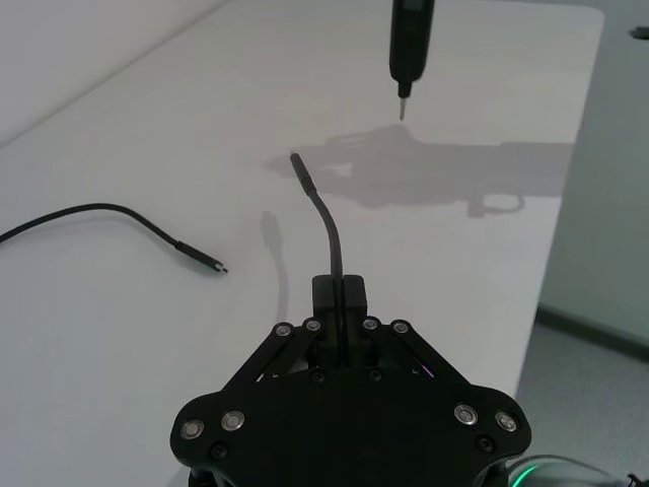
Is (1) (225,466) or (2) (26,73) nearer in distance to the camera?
(1) (225,466)

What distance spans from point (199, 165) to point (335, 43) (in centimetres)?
30.0

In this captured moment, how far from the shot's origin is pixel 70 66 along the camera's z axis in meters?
0.403

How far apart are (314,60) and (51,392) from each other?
44.1 cm

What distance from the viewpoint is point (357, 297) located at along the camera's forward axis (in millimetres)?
160

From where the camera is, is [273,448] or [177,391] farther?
[177,391]

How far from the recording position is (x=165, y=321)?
22.6cm

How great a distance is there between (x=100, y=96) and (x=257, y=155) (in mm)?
202

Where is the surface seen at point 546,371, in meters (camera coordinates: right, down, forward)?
(0.546, 0.311, 0.972)

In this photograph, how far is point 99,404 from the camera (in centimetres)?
19.2

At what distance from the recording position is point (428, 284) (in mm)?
241

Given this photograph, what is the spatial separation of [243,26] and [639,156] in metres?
0.742

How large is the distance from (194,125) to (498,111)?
0.943ft

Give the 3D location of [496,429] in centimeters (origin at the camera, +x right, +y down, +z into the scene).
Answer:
(4.3, 4.6, 9.8)

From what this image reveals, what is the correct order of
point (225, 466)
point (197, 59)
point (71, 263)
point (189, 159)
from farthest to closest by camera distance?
1. point (197, 59)
2. point (189, 159)
3. point (71, 263)
4. point (225, 466)

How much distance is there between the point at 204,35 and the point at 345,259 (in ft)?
1.520

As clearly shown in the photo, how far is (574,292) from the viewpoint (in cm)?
98.8

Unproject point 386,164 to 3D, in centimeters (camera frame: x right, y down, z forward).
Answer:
(5.2, -6.6, 32.6)

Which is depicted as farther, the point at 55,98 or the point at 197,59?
the point at 197,59

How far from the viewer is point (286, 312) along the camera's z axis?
233mm

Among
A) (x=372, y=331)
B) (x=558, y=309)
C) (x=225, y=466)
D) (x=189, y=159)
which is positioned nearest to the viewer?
(x=225, y=466)

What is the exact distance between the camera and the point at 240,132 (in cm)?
37.4

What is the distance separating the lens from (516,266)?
24.6 centimetres
